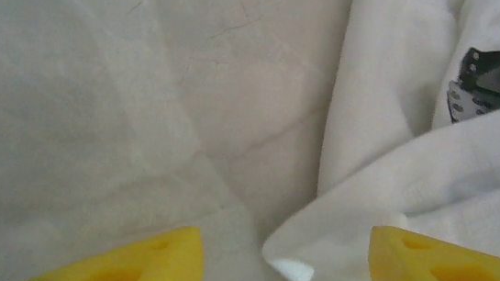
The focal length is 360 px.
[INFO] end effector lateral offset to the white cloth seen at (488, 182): Right: 73 mm.
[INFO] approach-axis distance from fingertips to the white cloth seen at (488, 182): 36 mm.
